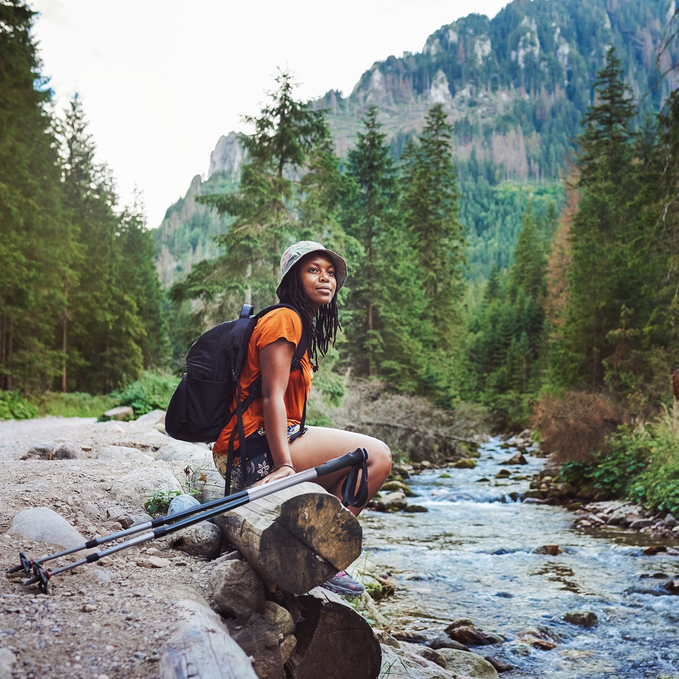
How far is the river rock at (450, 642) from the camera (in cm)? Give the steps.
Endpoints: (427, 645), (468, 647)
Actual size ≈ 36.5 cm
Size in pixels = √((468 - 427)² + (647 - 645)²) = 41 px
Focal length ≈ 600 px
Distance from the camera = focal length · actual size / size in pixels = 600 · 36.5 / 41 = 534.1 cm
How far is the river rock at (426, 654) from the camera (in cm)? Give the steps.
Endpoints: (400, 642), (446, 662)
Actual size ≈ 40.1 cm
Size in pixels = √((446 - 400)² + (662 - 642)²) = 50 px
Distance from the camera = focal length · actual size / size in pixels = 600 · 40.1 / 50 = 481.2 cm
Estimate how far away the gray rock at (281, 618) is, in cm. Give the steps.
Endpoints: (267, 600), (291, 634)
Actual size ≈ 19.8 cm
Size in pixels = √((291 - 267)² + (634 - 600)²) = 42 px
Distance from the camera = focal length · actual size / size in pixels = 600 · 19.8 / 42 = 282.9 cm
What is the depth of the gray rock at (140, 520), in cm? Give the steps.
Endpoints: (128, 526), (152, 519)
Actual size ≈ 17.2 cm
Size in pixels = √((152 - 128)² + (526 - 519)²) = 25 px
Distance from the camera = focal length · actual size / size in pixels = 600 · 17.2 / 25 = 412.8 cm
